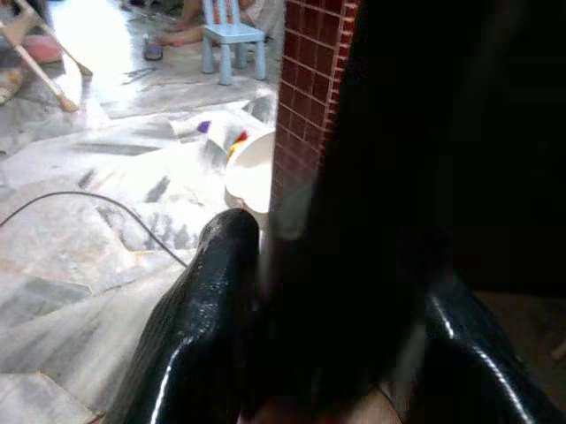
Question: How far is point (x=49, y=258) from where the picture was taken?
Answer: Point (x=49, y=258) sits about 1.046 m away.

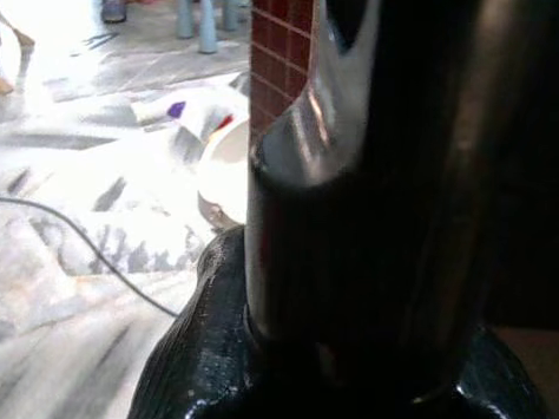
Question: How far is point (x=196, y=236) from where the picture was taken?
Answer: Point (x=196, y=236) sits about 1.224 m away.

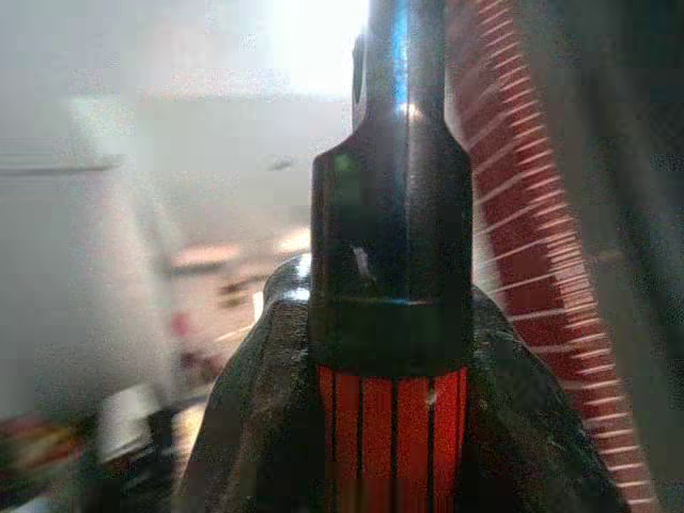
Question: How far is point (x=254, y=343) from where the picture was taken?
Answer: Point (x=254, y=343) sits about 0.063 m away.

